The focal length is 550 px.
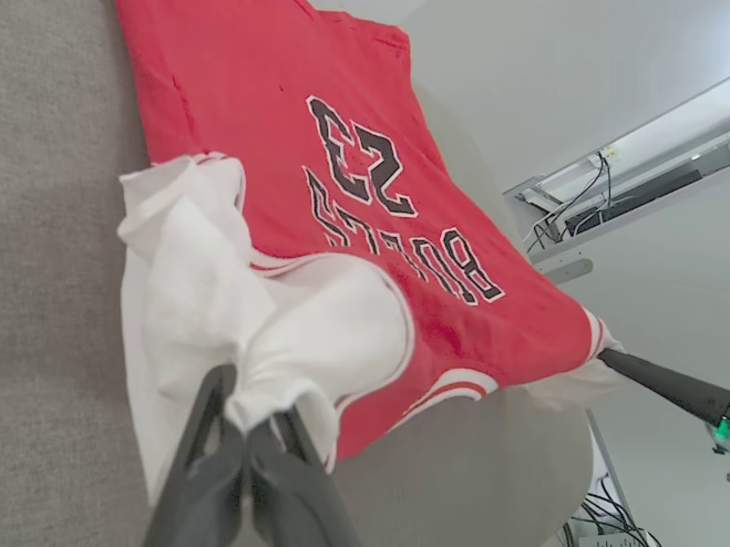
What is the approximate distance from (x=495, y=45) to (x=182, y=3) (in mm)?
843

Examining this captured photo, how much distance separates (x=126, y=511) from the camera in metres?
0.17

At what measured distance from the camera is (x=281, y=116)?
297 mm

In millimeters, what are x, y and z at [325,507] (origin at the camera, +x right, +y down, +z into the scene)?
(-5, 29, 67)

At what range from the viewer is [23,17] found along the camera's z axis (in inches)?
7.45

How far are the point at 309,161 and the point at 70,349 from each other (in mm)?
175

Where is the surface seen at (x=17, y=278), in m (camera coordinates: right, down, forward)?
(-0.109, 0.001, 0.155)

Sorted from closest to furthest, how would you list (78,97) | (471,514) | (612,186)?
(78,97), (471,514), (612,186)

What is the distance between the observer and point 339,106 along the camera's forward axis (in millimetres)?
341

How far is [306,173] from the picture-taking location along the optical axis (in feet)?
0.97

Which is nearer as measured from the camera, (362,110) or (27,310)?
(27,310)

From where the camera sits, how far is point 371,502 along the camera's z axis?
0.878 ft

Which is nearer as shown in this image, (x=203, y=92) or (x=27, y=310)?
(x=27, y=310)

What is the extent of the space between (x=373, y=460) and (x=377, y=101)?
24.4cm

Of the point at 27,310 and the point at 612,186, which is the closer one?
the point at 27,310

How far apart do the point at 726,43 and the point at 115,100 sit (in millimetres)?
1354

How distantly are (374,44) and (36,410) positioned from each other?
0.36 m

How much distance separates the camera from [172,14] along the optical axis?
25.4 centimetres

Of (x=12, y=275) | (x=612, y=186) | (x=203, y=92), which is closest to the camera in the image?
(x=12, y=275)

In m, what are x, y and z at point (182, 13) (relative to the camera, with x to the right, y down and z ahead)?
(-0.089, -0.129, 0.262)

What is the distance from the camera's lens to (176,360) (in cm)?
10.1

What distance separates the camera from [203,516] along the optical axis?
63 mm

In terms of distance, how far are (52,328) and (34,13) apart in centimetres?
12.8
